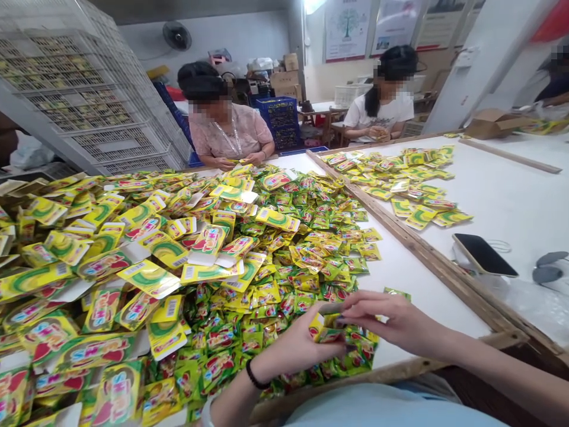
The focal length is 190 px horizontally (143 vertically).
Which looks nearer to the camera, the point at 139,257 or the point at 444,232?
the point at 139,257

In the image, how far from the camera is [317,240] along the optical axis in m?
0.51

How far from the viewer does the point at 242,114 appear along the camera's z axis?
1.02 metres

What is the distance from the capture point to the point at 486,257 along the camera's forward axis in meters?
0.42

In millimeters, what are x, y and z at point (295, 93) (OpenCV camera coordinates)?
(226, -3220, 3725)

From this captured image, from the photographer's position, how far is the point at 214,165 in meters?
0.99

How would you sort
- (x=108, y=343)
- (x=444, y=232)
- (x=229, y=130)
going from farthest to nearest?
(x=229, y=130), (x=444, y=232), (x=108, y=343)

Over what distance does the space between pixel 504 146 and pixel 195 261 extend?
1617 mm

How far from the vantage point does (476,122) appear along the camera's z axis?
3.602ft

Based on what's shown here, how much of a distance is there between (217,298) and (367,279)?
36.7cm

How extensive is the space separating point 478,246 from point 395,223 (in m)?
0.20

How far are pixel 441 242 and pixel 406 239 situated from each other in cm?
12.0

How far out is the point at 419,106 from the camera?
3546mm

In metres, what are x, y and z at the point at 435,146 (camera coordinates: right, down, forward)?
(0.894, -0.525, 1.073)

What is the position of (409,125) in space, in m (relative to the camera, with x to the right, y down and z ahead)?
(1.952, -1.811, 2.821)

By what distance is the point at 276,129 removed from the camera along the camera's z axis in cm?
279.2

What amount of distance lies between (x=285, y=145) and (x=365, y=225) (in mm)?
2862

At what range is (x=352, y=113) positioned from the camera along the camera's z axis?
121.3 centimetres

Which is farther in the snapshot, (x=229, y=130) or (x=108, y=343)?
(x=229, y=130)

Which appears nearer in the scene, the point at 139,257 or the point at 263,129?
the point at 139,257

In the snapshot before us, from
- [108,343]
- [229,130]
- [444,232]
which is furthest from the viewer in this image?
[229,130]

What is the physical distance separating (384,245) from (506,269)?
247mm

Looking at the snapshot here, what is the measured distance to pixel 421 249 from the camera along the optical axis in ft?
1.61
